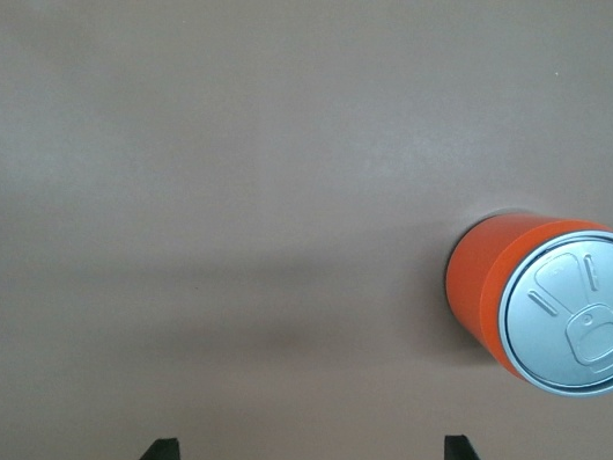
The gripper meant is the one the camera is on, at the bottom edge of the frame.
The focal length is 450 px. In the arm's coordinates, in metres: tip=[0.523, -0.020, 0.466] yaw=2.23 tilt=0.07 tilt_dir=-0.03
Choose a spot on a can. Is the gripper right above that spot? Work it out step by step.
Can: pixel (565, 298)
Where the gripper would land: (346, 265)
Error right in the picture ≈ 0.214 m
Error up in the picture ≈ -0.004 m
Picture right, in the arm's axes = (cos(yaw), sin(yaw)) = (cos(2.23), sin(2.23)) = (-0.612, 0.790)
Picture up, in the arm's axes = (-sin(yaw), cos(yaw)) = (-0.790, -0.612)
Move = error right × picture right + error up × picture up = 0.214 × (-0.612, 0.790) + (-0.004) × (-0.790, -0.612) = (-0.128, 0.172) m
New position = tip + move = (0.523, -0.020) + (-0.128, 0.172) = (0.395, 0.152) m
Distance to move = √((-0.128)² + 0.172²) = 0.214 m
Lined up (within 0.02 m)? 0.214 ≥ 0.02, so no
